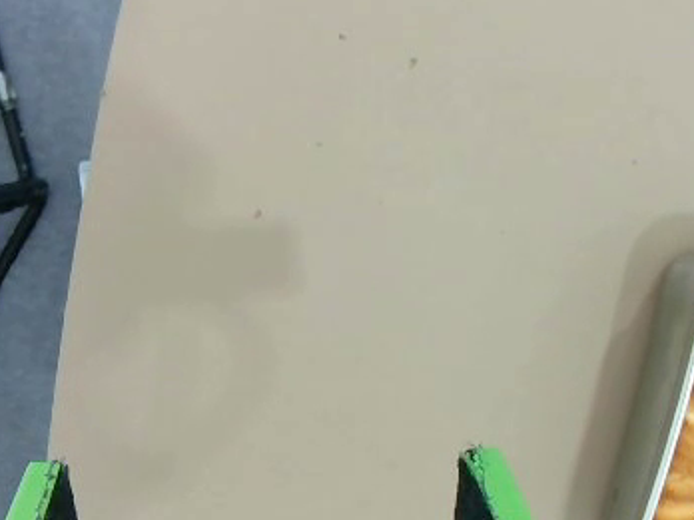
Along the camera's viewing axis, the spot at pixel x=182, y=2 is 291 millimeters out.
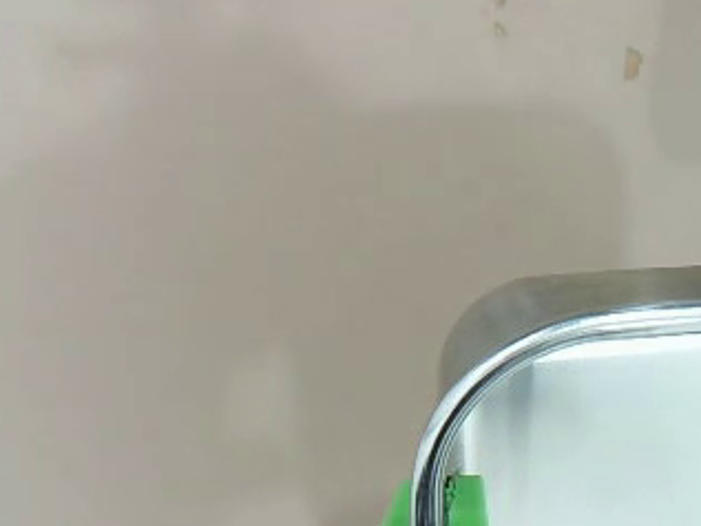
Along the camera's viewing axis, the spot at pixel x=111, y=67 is 300 millimeters out.
